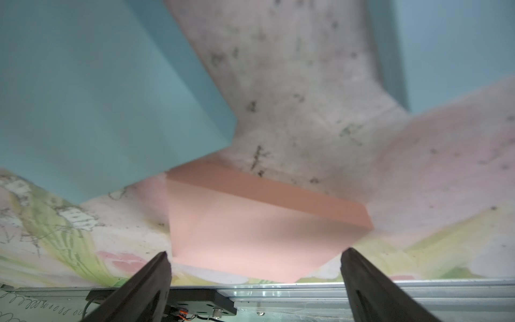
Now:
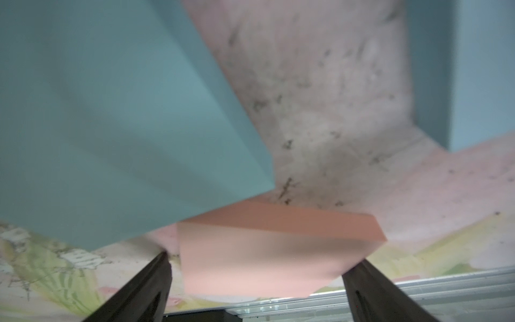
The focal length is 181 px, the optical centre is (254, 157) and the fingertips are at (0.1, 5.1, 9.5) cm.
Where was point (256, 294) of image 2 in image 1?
[246, 274]
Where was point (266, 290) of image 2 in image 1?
[255, 270]
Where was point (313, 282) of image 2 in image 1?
[300, 266]
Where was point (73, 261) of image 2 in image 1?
[70, 220]
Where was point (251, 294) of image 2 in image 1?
[241, 274]
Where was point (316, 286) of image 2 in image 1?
[303, 272]
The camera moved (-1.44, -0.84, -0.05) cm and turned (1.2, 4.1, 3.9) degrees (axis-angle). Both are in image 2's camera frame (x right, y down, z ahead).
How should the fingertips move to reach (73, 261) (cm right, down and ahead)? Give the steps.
Same point in image 1: (70, 220)
Lens distortion: small
Without the rotation = (70, 220) rotated by (-1.2, -4.1, -3.9) degrees = (45, 244)
Disparity in x = 45 - 73 = -28 px
Pixels from centre = 45 - 254 = -209 px
Depth = (focal length × move right - pixels from centre × move ahead) / disparity = (181 × (-1.44) - (-209) × (-0.05)) / (-28) = (-260.64 - 10.45) / (-28) = -271.09 / (-28) = 9.7 cm
Right of the camera ≈ -9.8 cm
Down from the camera ≈ 5.2 cm
From the fingertips = (right, down, depth) - fingertips = (-9.8, 5.2, 9.7) - (0.1, 5.1, 9.5) = (-9.9, 0.1, 0.2) cm
Between the fingers? no
